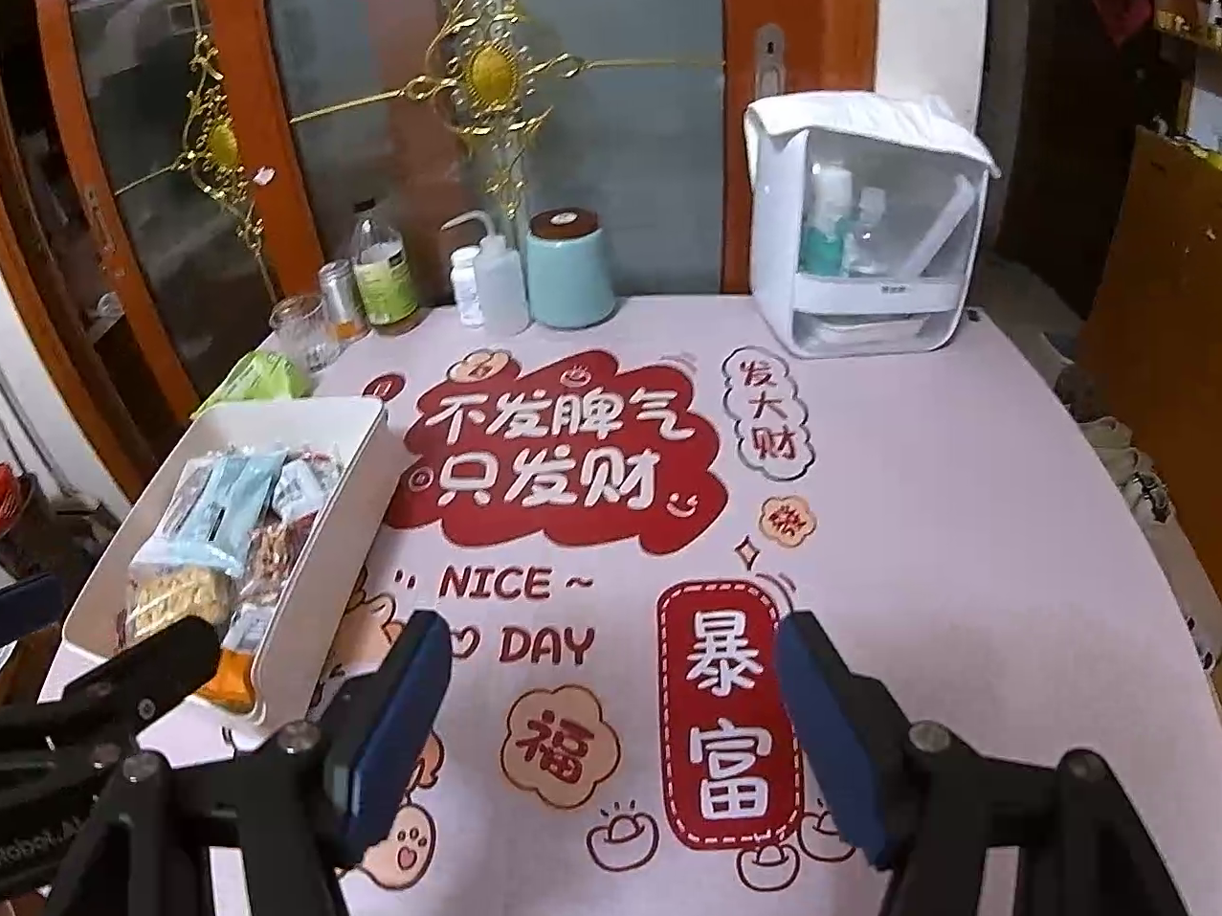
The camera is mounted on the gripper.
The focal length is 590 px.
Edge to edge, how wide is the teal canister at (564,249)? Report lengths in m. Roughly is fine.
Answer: It measures about 0.10 metres.
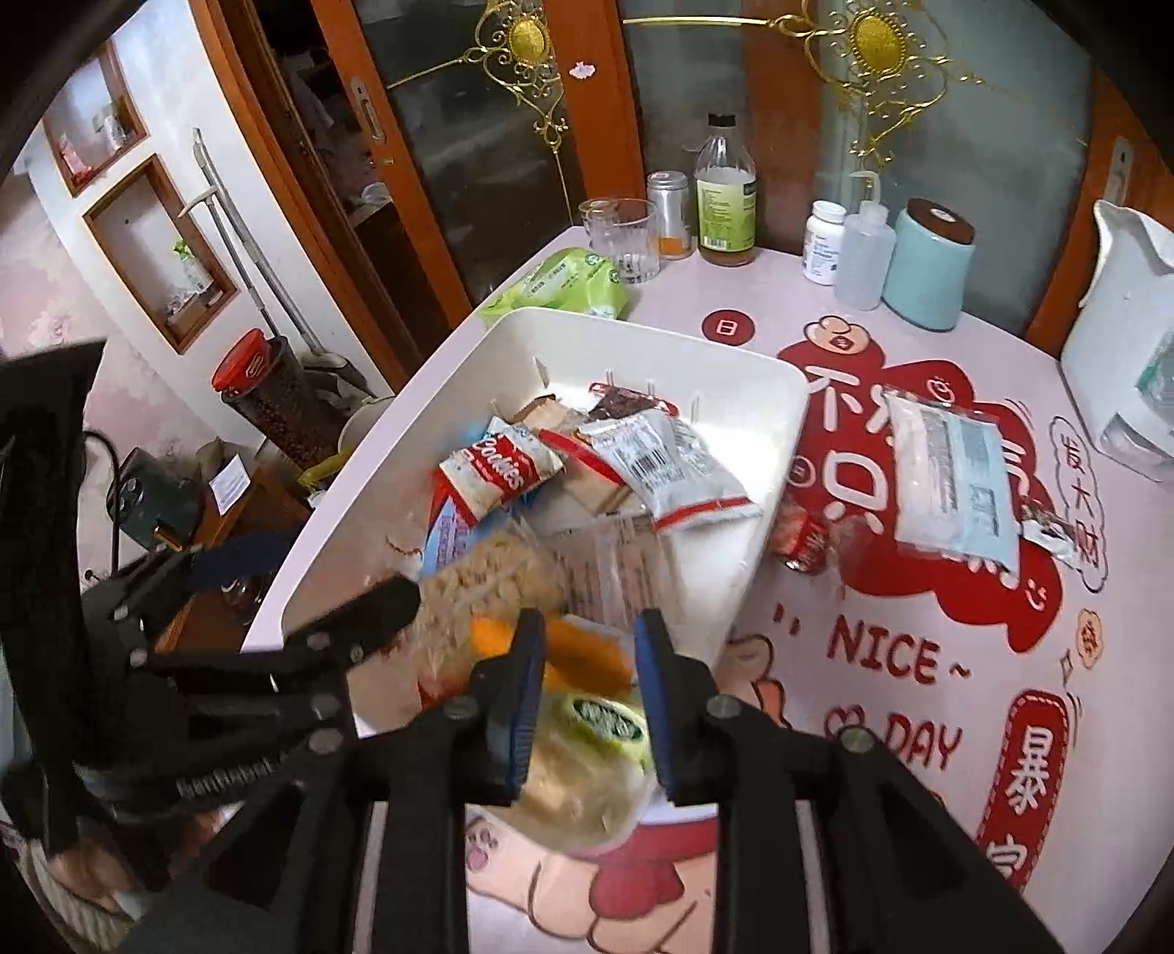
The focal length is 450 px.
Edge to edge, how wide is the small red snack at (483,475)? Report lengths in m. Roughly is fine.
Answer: It measures about 0.07 metres.
